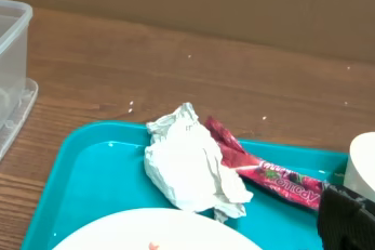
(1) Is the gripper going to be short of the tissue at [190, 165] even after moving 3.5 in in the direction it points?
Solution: yes
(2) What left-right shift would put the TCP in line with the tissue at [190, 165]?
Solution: 1.3 in to the right
